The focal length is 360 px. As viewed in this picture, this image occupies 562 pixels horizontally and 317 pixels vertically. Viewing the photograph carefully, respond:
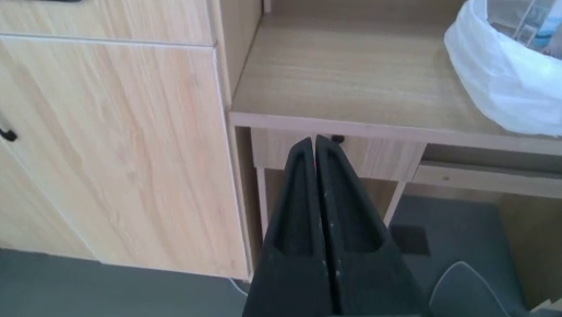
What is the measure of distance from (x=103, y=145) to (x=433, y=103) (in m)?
0.527

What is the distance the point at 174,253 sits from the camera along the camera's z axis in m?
0.828

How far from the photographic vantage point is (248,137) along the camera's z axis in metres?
0.602

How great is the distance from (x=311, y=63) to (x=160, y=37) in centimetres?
25.5

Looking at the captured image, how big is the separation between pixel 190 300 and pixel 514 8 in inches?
37.67

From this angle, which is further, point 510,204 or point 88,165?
point 510,204

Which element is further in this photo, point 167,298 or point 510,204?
point 510,204

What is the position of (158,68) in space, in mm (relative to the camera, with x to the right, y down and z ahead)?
(-159, -117, 465)

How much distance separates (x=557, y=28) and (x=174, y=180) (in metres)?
0.673

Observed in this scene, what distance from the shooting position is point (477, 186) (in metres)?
0.591

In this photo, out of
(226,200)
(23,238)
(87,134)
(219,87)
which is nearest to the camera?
(219,87)

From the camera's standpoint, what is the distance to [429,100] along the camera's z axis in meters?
0.543

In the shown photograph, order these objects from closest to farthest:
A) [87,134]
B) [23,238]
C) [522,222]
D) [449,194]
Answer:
[87,134] < [23,238] < [522,222] < [449,194]

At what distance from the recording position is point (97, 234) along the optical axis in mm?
795

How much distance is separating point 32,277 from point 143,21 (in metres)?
0.883

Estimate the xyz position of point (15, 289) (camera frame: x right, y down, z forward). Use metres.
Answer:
(-0.706, 0.347, 0.929)

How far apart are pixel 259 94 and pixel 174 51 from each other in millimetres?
144

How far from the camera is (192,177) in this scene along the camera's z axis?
0.621m

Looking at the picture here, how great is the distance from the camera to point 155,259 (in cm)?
85.6

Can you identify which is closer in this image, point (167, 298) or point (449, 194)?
point (167, 298)

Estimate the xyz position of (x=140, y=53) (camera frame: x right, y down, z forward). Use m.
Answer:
(-0.178, -0.133, 0.450)

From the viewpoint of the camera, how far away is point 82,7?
414 millimetres

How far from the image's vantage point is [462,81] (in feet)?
1.748
